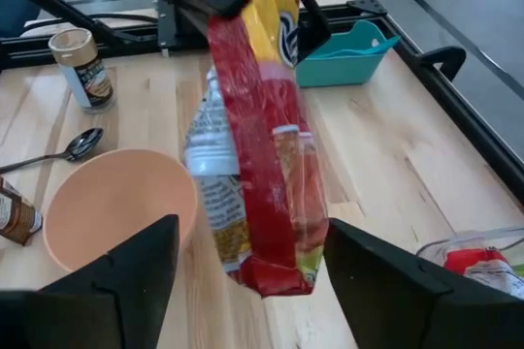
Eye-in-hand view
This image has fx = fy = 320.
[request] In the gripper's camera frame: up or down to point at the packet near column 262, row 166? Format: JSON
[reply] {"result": "up"}
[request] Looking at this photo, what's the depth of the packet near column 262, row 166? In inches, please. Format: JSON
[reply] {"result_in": 3.5}
